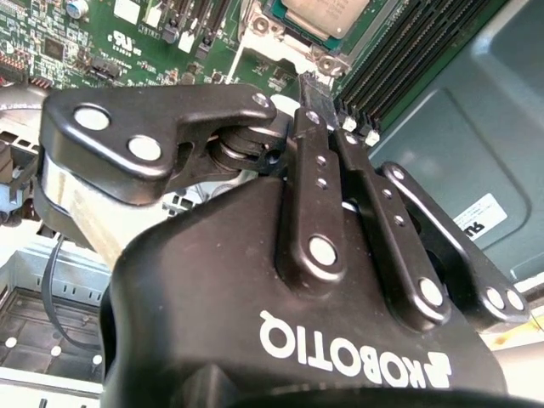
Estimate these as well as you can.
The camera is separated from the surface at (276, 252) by 3.0 inches.
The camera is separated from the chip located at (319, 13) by 7.2 inches.
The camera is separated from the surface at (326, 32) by 7.5 inches.
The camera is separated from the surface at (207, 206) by 3.2 inches.
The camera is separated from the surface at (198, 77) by 8.1 inches.
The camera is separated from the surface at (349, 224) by 3.9 inches.
